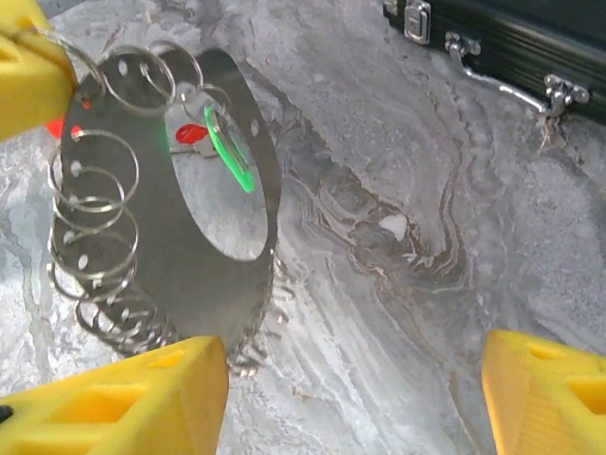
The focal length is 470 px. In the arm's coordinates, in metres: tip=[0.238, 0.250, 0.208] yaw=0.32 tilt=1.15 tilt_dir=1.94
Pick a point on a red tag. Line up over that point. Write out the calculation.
Red tag: pixel (190, 134)
Where the gripper would land: below the image
Error right in the image ≈ -0.163 m
Error up in the image ≈ 0.267 m
Image right, in the arm's axes = (cos(yaw), sin(yaw)) = (cos(0.32), sin(0.32)) = (0.949, 0.315)
Image up, in the arm's axes = (-sin(yaw), cos(yaw)) = (-0.315, 0.949)
Move = error right × image right + error up × image up = -0.163 × (0.949, 0.315) + 0.267 × (-0.315, 0.949) = (-0.239, 0.202) m
New position = tip + move = (0.238, 0.250) + (-0.239, 0.202) = (-0.001, 0.452) m
Distance to move = √((-0.239)² + 0.202²) = 0.313 m
Lined up before moving (within 0.02 m)? 0.313 ≥ 0.02, so no
